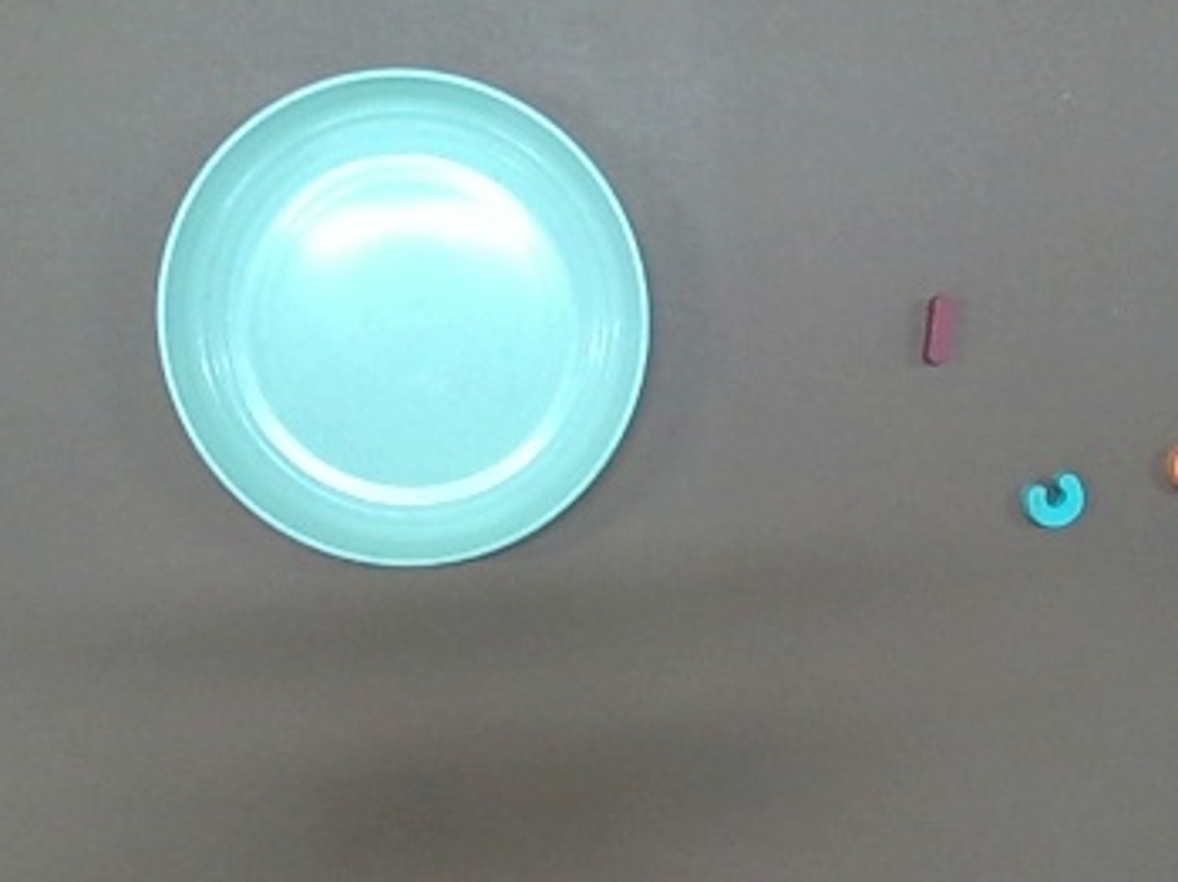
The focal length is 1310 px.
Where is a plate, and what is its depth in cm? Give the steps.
Pixel: (402, 277)
Endpoints: (403, 72), (403, 563)
Span in pixels = 563 − 72 = 491 px
Physical span ≈ 19.7 cm
Distance from the camera = focal length × physical span ÷ span in pixels = 1310 × 19.7 ÷ 491 = 52.6 cm
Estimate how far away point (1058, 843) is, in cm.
60.4
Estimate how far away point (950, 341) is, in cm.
55.9
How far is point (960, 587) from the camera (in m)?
0.58
